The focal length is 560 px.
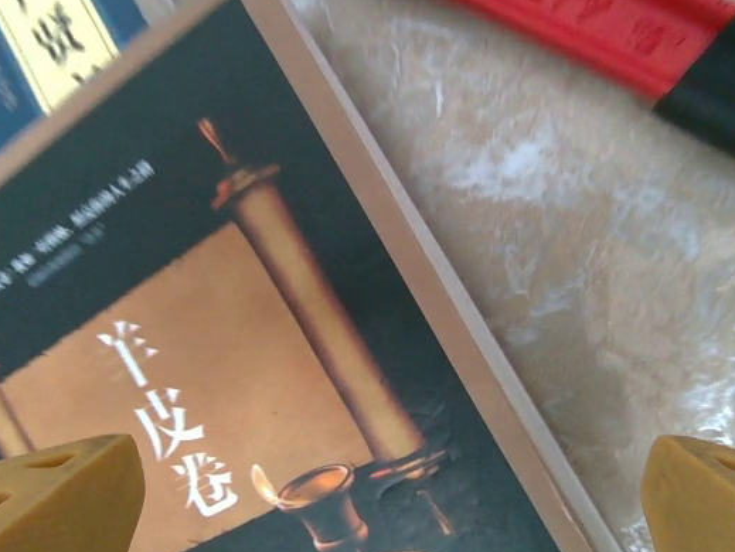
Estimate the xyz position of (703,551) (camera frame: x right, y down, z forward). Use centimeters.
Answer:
(4.7, 3.9, 7.7)

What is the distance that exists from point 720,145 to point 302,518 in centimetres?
11.8

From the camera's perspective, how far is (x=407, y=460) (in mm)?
114

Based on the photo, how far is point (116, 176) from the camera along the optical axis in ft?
0.406

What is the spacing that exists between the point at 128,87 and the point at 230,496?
0.093m

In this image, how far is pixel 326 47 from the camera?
14.2 centimetres

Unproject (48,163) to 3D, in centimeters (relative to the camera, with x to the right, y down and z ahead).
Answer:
(-7.3, -2.6, 12.8)

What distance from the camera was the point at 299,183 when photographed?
0.368 feet

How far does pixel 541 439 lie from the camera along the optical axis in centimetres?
10.6

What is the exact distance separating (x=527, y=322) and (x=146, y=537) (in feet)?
0.345

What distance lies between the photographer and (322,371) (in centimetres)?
11.7

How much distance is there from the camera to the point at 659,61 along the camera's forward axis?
4.20 inches

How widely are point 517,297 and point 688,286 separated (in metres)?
0.037

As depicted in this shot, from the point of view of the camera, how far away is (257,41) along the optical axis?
0.110 meters

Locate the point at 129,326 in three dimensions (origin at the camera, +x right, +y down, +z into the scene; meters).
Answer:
(-0.054, 0.011, 0.129)

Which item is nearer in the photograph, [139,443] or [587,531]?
[587,531]

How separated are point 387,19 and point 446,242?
58mm

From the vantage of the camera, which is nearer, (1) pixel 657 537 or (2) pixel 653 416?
(1) pixel 657 537

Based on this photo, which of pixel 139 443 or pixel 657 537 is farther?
pixel 139 443

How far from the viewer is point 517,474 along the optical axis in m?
0.106

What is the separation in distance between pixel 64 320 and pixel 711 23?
6.00 inches
